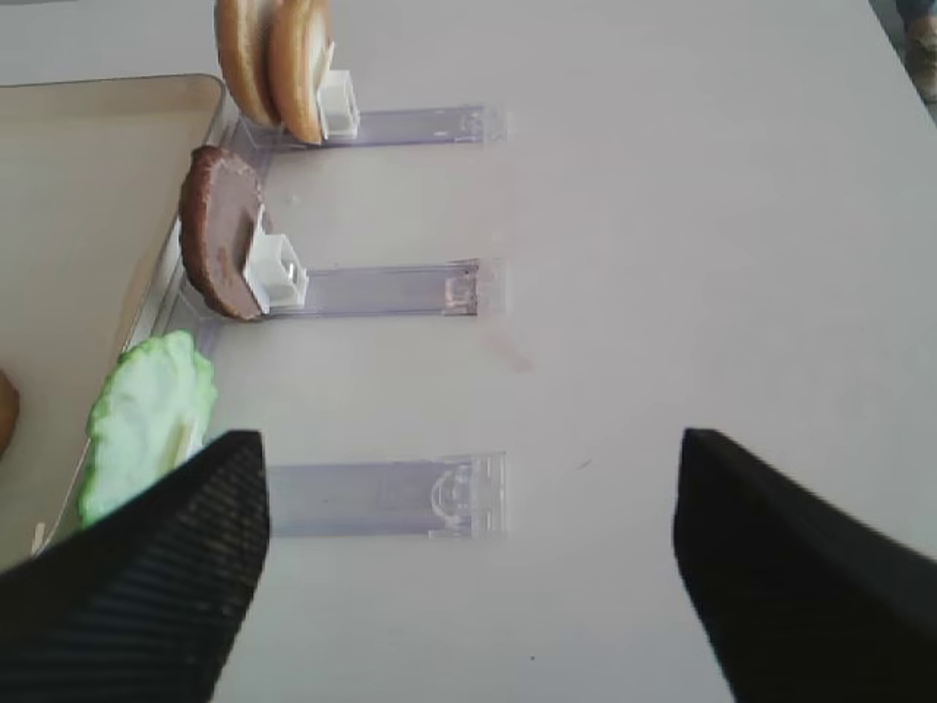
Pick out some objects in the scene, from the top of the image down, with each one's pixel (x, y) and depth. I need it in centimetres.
toy burger bun: [242, 27], 42.0 cm
toy burger bun: [300, 44], 42.8 cm
clear plastic rail: [470, 123], 50.2 cm
beige tray: [91, 173], 50.1 cm
clear plastic rail: [470, 287], 41.4 cm
clear plastic rail: [463, 495], 33.8 cm

